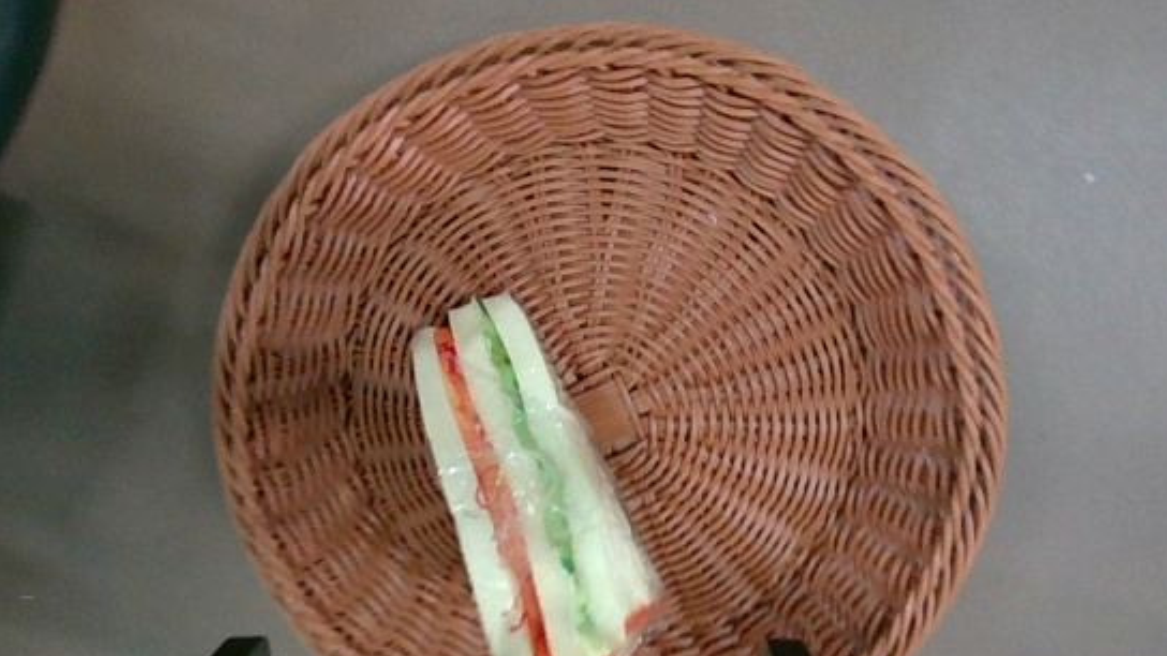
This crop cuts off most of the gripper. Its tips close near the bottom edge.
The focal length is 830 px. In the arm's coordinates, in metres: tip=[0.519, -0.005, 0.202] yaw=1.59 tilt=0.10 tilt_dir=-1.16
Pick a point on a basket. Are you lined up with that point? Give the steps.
Basket: at (816, 247)
Spot straight below the gripper: (579, 466)
Error right in the image ≈ 0.087 m
Error up in the image ≈ 0.070 m
Image right, in the arm's axes = (cos(yaw), sin(yaw)) = (cos(1.59), sin(1.59)) = (-0.019, 1.000)
Image up, in the arm's axes = (-sin(yaw), cos(yaw)) = (-1.000, -0.019)
Move = error right · image right + error up · image up = 0.087 · (-0.019, 1.000) + 0.070 · (-1.000, -0.019) = (-0.072, 0.086) m
Goal = tip + move = (0.519, -0.005) + (-0.072, 0.086) = (0.447, 0.081) m
Length of the move = √((-0.072)² + 0.086²) = 0.112 m
Lined up (within 0.02 m)? 0.112 ≥ 0.02, so no
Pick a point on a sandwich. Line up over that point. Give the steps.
Sandwich: at (535, 519)
Spot straight below the gripper: (579, 466)
Error right in the image ≈ -0.013 m
Error up in the image ≈ -0.014 m
Image right, in the arm's axes = (cos(yaw), sin(yaw)) = (cos(1.59), sin(1.59)) = (-0.019, 1.000)
Image up, in the arm's axes = (-sin(yaw), cos(yaw)) = (-1.000, -0.019)
Move = error right · image right + error up · image up = -0.013 · (-0.019, 1.000) + (-0.014) · (-1.000, -0.019) = (0.014, -0.013) m
Goal = tip + move = (0.519, -0.005) + (0.014, -0.013) = (0.533, -0.018) m
Length of the move = √(0.014² + (-0.013)²) = 0.019 m
Lined up to begin with (within 0.02 m)? 0.019 < 0.02, so yes
